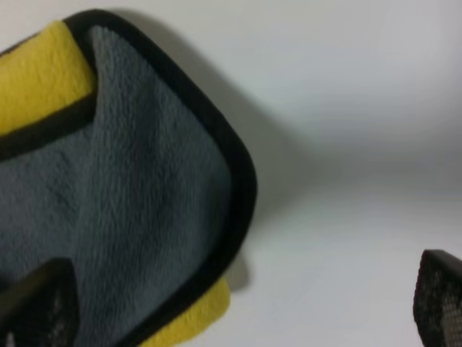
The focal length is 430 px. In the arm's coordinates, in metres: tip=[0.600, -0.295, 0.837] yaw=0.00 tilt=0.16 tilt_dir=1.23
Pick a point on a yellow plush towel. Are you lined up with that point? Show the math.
Yellow plush towel: at (47, 75)
Where the gripper would land: (229, 200)
Offset right in the picture: about -0.072 m
Offset up in the picture: about 0.056 m
Picture right, in the arm's axes = (cos(yaw), sin(yaw)) = (cos(0.00), sin(0.00)) = (1.000, 0.000)
Picture up, in the arm's axes = (-sin(yaw), cos(yaw)) = (0.000, 1.000)
Move = offset right * picture right + offset up * picture up = -0.072 * (1.000, 0.000) + 0.056 * (0.000, 1.000) = (-0.072, 0.056) m
Goal = tip + move = (0.600, -0.295) + (-0.072, 0.056) = (0.528, -0.239) m
Distance to move = sqrt((-0.072)^2 + 0.056^2) = 0.091 m
Lined up (within 0.02 m)? 0.091 >= 0.02, so no
